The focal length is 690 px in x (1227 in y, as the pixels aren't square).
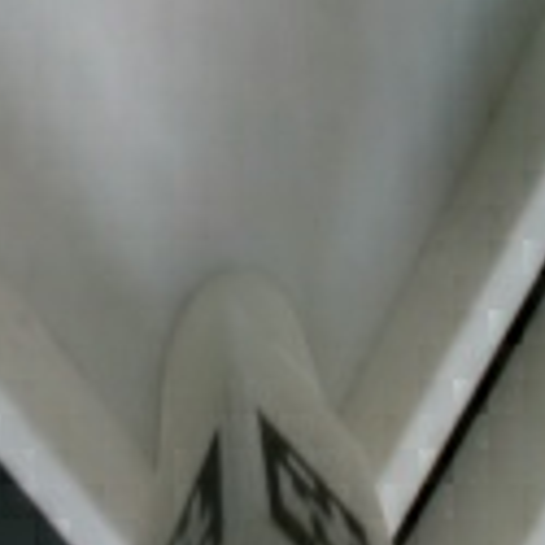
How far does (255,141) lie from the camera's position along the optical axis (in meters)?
0.142

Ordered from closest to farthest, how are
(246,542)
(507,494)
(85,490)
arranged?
(246,542) < (85,490) < (507,494)

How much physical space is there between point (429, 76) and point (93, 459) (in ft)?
0.265

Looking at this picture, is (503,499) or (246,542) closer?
(246,542)

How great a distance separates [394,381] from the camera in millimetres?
139

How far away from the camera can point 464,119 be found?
146 mm

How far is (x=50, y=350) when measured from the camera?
14.3 cm

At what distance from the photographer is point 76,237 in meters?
0.141

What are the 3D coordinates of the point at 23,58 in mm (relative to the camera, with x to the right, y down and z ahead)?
(-49, -24, 135)

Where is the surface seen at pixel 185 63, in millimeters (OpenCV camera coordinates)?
(-18, -24, 139)

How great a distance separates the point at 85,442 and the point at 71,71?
4.1 cm

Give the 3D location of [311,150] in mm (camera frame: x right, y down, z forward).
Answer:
(8, -14, 144)

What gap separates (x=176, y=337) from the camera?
0.467ft

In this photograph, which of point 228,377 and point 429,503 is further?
point 429,503

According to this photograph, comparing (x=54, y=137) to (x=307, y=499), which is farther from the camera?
(x=54, y=137)

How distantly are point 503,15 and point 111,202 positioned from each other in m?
0.083

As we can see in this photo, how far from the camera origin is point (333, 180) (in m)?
0.145

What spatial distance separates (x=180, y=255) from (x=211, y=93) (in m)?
0.020

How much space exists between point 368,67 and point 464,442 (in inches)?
2.16

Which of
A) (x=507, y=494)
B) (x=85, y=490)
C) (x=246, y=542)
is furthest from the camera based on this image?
(x=507, y=494)

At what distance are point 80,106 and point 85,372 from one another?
32 mm

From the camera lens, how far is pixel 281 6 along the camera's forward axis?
13.9 cm

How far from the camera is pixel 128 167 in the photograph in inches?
5.53
